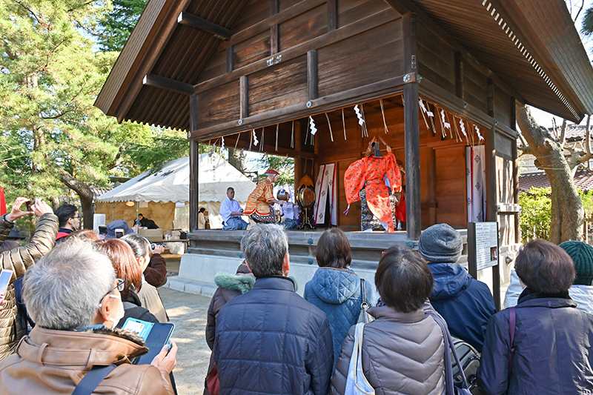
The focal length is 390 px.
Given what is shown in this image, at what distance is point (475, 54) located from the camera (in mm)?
6176

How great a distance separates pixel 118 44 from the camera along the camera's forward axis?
1614 centimetres

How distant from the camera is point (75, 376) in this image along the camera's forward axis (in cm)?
105

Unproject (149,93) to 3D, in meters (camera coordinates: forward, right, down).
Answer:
(7.77, -2.95, -2.08)

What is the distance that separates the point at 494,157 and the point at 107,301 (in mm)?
6880

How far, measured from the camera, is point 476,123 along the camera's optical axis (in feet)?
21.0

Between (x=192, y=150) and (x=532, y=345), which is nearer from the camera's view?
(x=532, y=345)

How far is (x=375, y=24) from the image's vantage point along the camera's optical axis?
5.25 m

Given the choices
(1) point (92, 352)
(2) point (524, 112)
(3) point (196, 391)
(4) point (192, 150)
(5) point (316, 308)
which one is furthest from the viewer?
(2) point (524, 112)

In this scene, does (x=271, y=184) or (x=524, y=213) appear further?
(x=524, y=213)

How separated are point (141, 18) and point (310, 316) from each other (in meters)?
7.01

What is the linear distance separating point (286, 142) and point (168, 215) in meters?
9.42

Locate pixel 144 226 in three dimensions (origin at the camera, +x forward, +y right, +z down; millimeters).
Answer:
(14375, -5619, 1072)

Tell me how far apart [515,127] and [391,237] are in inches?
175

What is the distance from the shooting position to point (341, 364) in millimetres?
1558

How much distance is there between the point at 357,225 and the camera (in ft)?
29.5

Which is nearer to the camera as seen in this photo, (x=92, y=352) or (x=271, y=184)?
(x=92, y=352)

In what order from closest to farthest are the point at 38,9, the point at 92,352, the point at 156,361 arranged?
the point at 92,352 → the point at 156,361 → the point at 38,9

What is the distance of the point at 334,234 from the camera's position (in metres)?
2.38

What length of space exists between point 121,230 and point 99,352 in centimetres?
268

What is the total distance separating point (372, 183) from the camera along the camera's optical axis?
6.12m

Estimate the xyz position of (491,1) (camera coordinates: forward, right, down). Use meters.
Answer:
(3.79, 1.91, -1.92)

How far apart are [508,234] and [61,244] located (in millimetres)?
7748
